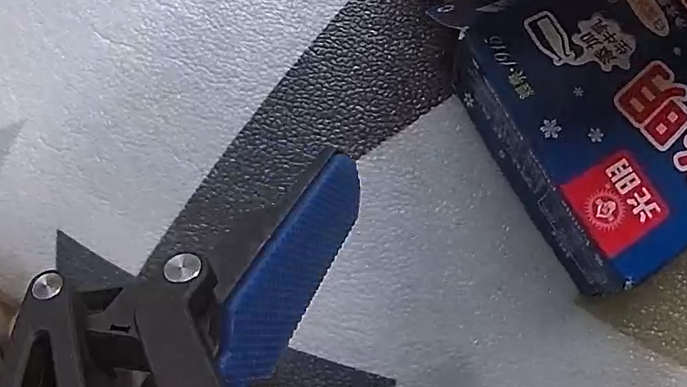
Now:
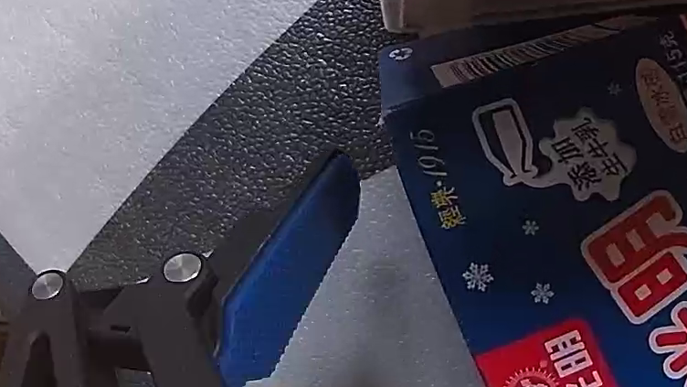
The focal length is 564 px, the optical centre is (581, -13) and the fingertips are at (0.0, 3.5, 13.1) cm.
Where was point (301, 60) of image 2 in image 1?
[355, 33]
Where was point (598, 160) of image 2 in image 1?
[611, 44]
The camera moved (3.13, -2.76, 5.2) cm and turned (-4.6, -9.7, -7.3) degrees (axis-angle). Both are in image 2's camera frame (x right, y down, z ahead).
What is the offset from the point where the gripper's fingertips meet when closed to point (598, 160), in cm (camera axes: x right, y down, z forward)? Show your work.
Same point in image 1: (611, 44)
Lens distortion: small
Corrected for the turn = (611, 44) rotated by (4.6, 9.7, 7.3) degrees = (703, 9)
Disparity in y = 9 - 160 = -151 px
Pixels from centre = 9 - (-13) = 22 px
Depth = (focal length × move down - pixels from centre × move ahead) / disparity = (564 × (-2.76) - 22 × 5.2) / (-151) = (-1556.64 - 114.4) / (-151) = -1671.04 / (-151) = 11.1 cm
Right of the camera = (x - centre x) × depth / focal length = (598 - 581) × 11.1 / 564 = 0.3 cm
Down from the camera = (y - centre y) × depth / focal length = (160 - (-13)) × 11.1 / 564 = 3.4 cm
Offset = (right, down, depth) - fingertips = (0.3, 3.4, 11.1) - (0.0, 3.5, 13.1) = (0.3, -0.1, -2.0) cm
Is that point where the fingertips would close? yes
